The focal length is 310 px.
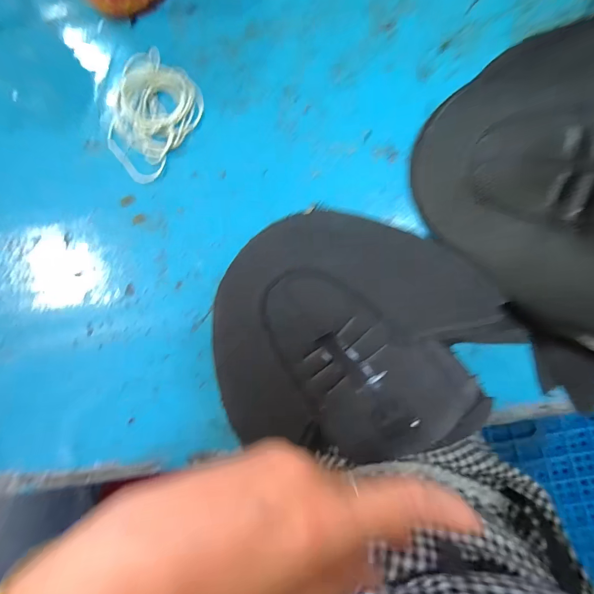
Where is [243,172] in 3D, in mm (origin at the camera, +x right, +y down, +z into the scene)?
(-48, -111, 274)

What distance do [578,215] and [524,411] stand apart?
15.3cm

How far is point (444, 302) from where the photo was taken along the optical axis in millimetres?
219

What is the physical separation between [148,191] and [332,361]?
22.6 centimetres

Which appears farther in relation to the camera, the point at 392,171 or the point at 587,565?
the point at 587,565

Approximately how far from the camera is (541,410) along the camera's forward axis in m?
0.25

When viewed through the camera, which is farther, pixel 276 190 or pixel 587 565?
pixel 587 565

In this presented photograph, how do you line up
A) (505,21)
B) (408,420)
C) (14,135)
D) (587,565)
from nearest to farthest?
(408,420) < (505,21) < (14,135) < (587,565)

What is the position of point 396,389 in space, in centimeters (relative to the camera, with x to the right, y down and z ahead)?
(6.9, 6.4, 21.4)

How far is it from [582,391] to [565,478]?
0.59 metres

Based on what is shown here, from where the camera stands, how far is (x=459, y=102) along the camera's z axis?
0.772 feet

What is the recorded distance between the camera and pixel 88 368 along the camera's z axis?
282 millimetres

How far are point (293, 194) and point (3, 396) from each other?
0.33m

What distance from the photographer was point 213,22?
286mm

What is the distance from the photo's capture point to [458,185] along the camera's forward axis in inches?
9.31

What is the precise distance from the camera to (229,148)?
0.904ft

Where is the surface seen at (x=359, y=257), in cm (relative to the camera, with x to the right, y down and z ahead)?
(4.7, -2.9, 23.0)

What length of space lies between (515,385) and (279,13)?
382 millimetres

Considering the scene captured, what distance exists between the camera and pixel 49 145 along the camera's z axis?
0.46 meters

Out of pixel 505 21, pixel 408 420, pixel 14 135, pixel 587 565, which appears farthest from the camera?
pixel 587 565

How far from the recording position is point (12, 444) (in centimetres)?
28.8

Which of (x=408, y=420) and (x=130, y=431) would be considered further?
(x=130, y=431)
